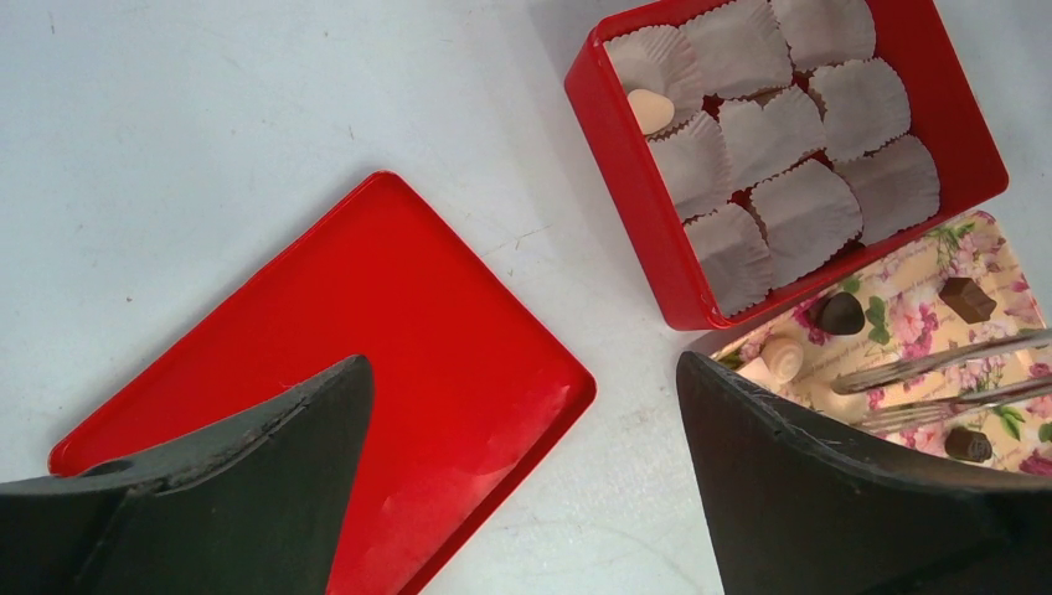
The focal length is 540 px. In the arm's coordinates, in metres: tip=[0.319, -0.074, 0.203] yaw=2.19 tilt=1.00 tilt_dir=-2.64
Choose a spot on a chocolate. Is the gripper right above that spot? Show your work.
Chocolate: pixel (969, 303)
Going straight down, the gripper lands at: (469, 360)
Offset right in the image: about 0.379 m
Offset up in the image: about 0.042 m
Image right, in the arm's axes = (cos(yaw), sin(yaw)) = (cos(2.19), sin(2.19)) = (-0.580, 0.814)
Image up, in the arm's axes = (-sin(yaw), cos(yaw)) = (-0.814, -0.580)
Move = offset right * image right + offset up * image up = 0.379 * (-0.580, 0.814) + 0.042 * (-0.814, -0.580) = (-0.254, 0.284) m
Target = tip + move = (0.319, -0.074) + (-0.254, 0.284) = (0.065, 0.210) m
Length of the move = sqrt((-0.254)^2 + 0.284^2) = 0.381 m
Lined up (within 0.02 m)? 0.381 >= 0.02, so no
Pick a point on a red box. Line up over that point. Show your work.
Red box: pixel (914, 46)
Going straight down, the gripper lands at: (469, 360)
Offset right in the image: about 0.316 m
Offset up in the image: about 0.226 m
Image right, in the arm's axes = (cos(yaw), sin(yaw)) = (cos(2.19), sin(2.19)) = (-0.580, 0.814)
Image up, in the arm's axes = (-sin(yaw), cos(yaw)) = (-0.814, -0.580)
Move = offset right * image right + offset up * image up = 0.316 * (-0.580, 0.814) + 0.226 * (-0.814, -0.580) = (-0.367, 0.126) m
Target = tip + move = (0.319, -0.074) + (-0.367, 0.126) = (-0.048, 0.052) m
Length of the move = sqrt((-0.367)^2 + 0.126^2) = 0.388 m
Lined up already (within 0.02 m)? 0.388 >= 0.02, so no
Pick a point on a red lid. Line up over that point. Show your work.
Red lid: pixel (377, 290)
Going straight down, the gripper lands at: (469, 360)
Offset right in the image: about -0.058 m
Offset up in the image: about 0.043 m
Image right, in the arm's axes = (cos(yaw), sin(yaw)) = (cos(2.19), sin(2.19)) = (-0.580, 0.814)
Image up, in the arm's axes = (-sin(yaw), cos(yaw)) = (-0.814, -0.580)
Move = offset right * image right + offset up * image up = -0.058 * (-0.580, 0.814) + 0.043 * (-0.814, -0.580) = (-0.001, -0.072) m
Target = tip + move = (0.319, -0.074) + (-0.001, -0.072) = (0.318, -0.146) m
Length of the move = sqrt((-0.001)^2 + (-0.072)^2) = 0.072 m
Lined up already (within 0.02 m)? 0.072 >= 0.02, so no
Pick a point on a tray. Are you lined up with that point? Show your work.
Tray: pixel (914, 327)
Going straight down, the gripper lands at: (469, 360)
Offset right in the image: about 0.341 m
Offset up in the image: about 0.023 m
Image right, in the arm's axes = (cos(yaw), sin(yaw)) = (cos(2.19), sin(2.19)) = (-0.580, 0.814)
Image up, in the arm's axes = (-sin(yaw), cos(yaw)) = (-0.814, -0.580)
Move = offset right * image right + offset up * image up = 0.341 * (-0.580, 0.814) + 0.023 * (-0.814, -0.580) = (-0.217, 0.264) m
Target = tip + move = (0.319, -0.074) + (-0.217, 0.264) = (0.102, 0.190) m
Length of the move = sqrt((-0.217)^2 + 0.264^2) = 0.342 m
Lined up (within 0.02 m)? 0.342 >= 0.02, so no
